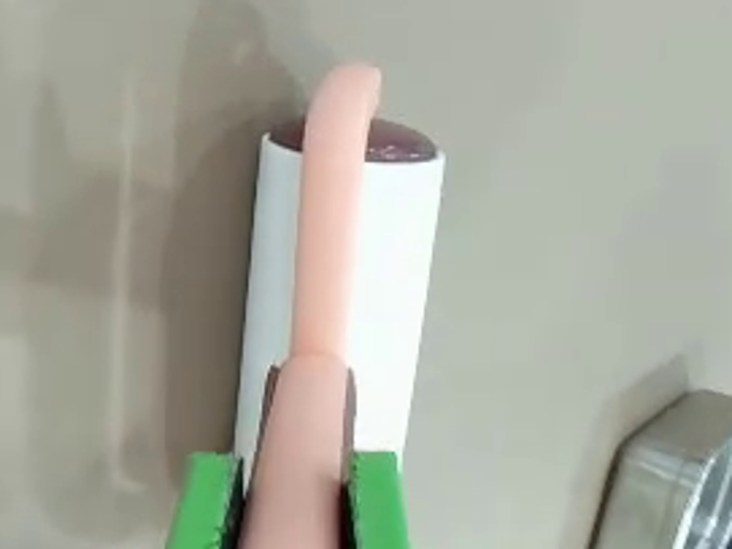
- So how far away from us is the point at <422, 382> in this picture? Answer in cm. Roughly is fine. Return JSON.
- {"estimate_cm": 35}
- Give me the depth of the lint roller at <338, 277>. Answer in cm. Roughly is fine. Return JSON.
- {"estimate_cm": 17}
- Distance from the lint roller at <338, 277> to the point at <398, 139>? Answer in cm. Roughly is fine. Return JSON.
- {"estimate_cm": 8}
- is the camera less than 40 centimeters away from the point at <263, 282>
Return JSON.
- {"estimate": true}
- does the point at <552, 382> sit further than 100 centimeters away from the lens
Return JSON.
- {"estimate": false}
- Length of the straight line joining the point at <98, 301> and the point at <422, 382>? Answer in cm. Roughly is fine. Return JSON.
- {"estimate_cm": 16}
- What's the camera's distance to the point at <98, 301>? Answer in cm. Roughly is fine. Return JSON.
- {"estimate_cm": 22}
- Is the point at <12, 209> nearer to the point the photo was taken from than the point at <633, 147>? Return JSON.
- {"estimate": true}
